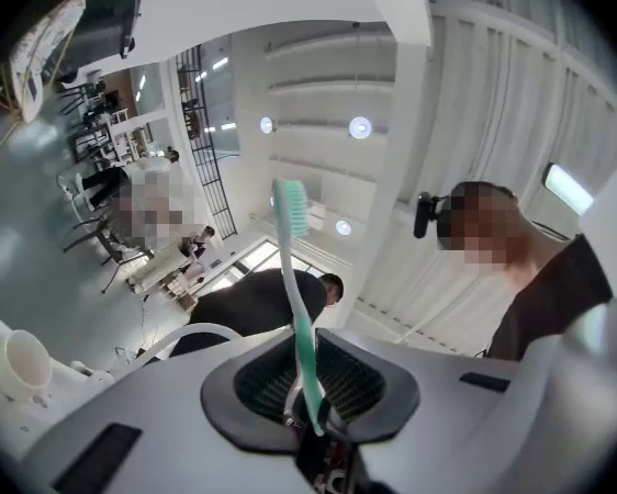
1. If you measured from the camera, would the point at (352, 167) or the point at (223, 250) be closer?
The nearer one is the point at (352, 167).
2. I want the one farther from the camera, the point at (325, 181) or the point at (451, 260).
Looks like the point at (325, 181).
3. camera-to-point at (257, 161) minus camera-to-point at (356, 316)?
The point at (257, 161) is farther by 3.26 meters.
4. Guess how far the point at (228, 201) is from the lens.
6.31 meters.
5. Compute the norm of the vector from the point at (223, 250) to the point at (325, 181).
The distance is about 4.94 meters.
